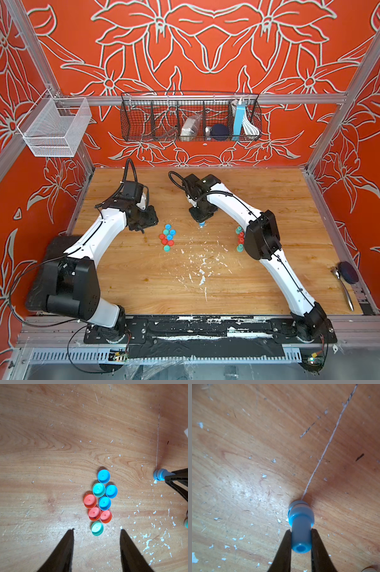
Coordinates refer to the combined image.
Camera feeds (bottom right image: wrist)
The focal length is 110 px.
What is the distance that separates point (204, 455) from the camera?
109 mm

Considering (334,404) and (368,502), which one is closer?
(334,404)

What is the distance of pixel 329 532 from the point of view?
130 millimetres

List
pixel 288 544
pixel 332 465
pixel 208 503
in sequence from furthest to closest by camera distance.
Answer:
pixel 208 503 > pixel 332 465 > pixel 288 544

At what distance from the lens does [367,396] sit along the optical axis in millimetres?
77

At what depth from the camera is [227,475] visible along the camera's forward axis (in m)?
0.115

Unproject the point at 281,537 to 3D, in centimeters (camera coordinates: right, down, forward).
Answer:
(-0.5, 7.0, 13.8)

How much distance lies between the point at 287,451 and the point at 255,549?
0.129m

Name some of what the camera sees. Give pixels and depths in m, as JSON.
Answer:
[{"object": "blue stamp", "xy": [300, 513], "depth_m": 0.101}]

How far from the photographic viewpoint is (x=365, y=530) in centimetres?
12.5

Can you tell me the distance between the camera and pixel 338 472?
10.2 centimetres

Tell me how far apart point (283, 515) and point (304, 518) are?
0.118ft

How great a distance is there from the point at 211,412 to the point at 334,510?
0.147m

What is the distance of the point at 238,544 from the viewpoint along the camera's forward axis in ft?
0.484

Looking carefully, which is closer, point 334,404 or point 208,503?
point 334,404

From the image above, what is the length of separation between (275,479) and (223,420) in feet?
0.212

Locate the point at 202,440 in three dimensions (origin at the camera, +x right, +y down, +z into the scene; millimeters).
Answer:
(-72, -31, 105)

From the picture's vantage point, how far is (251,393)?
0.087 meters
